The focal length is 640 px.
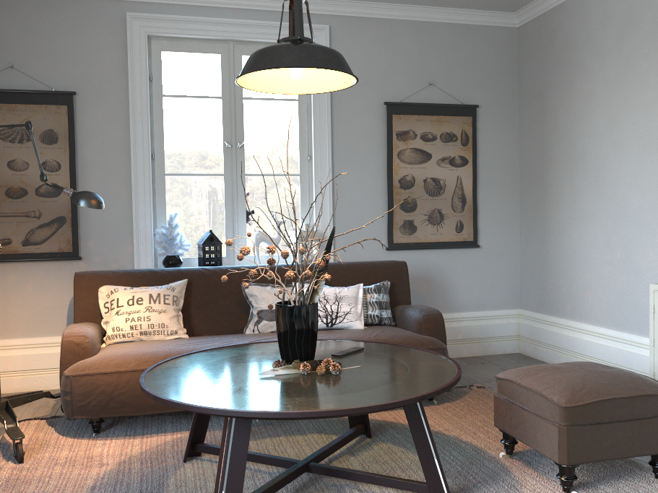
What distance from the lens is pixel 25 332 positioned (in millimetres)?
4327

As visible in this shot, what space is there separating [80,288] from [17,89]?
4.88ft

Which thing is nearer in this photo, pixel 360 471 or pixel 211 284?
pixel 360 471

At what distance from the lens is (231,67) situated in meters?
4.65

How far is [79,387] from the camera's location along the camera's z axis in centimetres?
319

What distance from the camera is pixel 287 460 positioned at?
8.86ft

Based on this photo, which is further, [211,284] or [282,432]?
[211,284]

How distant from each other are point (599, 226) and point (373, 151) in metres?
1.71

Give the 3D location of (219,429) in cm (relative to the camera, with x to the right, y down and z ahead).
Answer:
(-58, 96, 337)

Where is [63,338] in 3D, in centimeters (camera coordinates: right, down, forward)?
(-137, 48, 333)

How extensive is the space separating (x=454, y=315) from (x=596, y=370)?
2.44 metres

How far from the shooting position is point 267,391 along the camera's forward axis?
7.50 ft

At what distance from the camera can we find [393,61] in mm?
4935

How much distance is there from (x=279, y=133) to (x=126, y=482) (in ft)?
9.30

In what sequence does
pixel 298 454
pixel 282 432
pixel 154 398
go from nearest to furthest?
1. pixel 154 398
2. pixel 298 454
3. pixel 282 432

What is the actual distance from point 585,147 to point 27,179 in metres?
3.78

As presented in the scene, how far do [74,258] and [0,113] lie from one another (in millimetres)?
1050

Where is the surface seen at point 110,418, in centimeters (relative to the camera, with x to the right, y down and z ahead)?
(-123, 97, 362)

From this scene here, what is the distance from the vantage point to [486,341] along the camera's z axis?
516 centimetres

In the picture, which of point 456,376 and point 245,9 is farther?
point 245,9

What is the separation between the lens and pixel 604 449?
244 centimetres

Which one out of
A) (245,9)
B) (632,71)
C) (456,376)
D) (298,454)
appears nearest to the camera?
(456,376)

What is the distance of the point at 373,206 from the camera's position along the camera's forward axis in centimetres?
493
